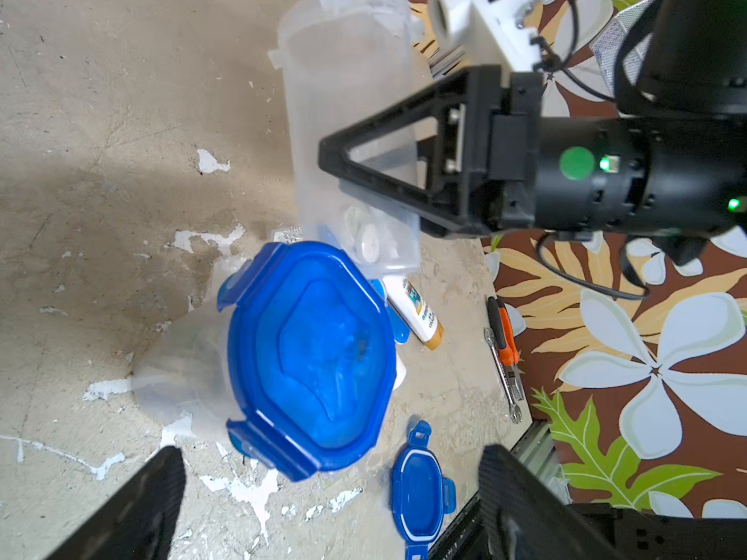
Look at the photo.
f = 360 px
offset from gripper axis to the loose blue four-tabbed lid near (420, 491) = 3 inches to the right, then 11 inches down
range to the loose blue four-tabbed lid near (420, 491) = 15 inches
